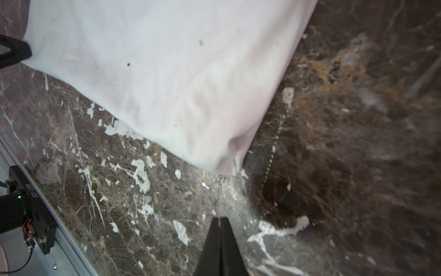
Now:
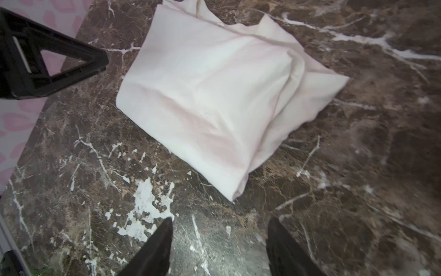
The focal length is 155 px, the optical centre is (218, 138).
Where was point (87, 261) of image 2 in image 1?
[80, 170]
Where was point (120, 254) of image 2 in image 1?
[112, 159]
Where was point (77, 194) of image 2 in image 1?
[53, 93]
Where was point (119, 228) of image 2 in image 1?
[106, 127]
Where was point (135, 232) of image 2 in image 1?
[126, 128]
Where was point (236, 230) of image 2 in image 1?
[308, 92]
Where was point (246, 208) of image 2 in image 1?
[337, 40]
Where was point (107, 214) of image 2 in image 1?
[89, 111]
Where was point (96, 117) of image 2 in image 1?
out of view
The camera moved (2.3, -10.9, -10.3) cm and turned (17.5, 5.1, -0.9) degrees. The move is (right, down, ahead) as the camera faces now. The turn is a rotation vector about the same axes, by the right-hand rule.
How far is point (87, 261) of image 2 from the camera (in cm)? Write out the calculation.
Match in image 1: (80, 170)
Lens distortion: small, but non-square pixels can throw off triangulation
Estimated depth ~ 28.6 cm
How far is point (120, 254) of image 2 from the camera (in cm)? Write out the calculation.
Match in image 1: (112, 159)
Lens distortion: small, but non-square pixels can throw off triangulation
Estimated depth ~ 26.3 cm
